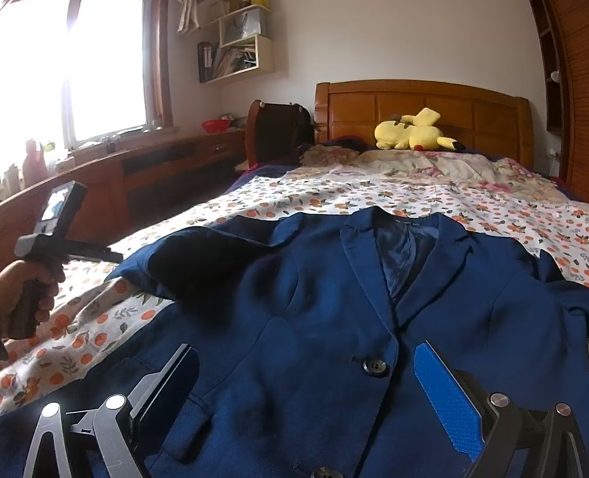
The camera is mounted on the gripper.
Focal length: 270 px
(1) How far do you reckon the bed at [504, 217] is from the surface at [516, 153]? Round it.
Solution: ~119 cm
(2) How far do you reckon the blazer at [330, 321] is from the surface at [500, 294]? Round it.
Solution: ~21 cm
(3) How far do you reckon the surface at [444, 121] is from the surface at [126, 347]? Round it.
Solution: ~178 cm
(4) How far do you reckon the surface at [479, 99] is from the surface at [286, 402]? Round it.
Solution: ~186 cm
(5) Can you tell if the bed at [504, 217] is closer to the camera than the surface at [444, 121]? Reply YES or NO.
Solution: YES
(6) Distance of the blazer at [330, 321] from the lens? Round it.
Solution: 25 cm.
